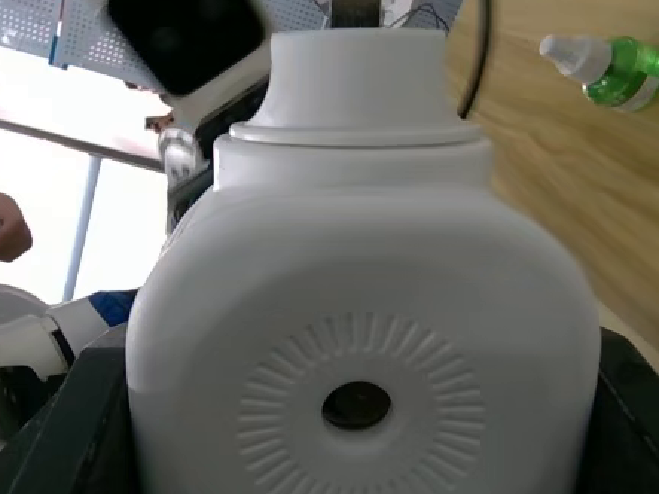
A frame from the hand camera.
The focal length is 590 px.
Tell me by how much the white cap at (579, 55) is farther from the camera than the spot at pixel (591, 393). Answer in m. 0.311
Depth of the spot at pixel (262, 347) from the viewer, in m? 0.067
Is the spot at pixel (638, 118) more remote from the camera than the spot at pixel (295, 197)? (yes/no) yes
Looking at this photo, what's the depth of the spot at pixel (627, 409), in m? 0.069
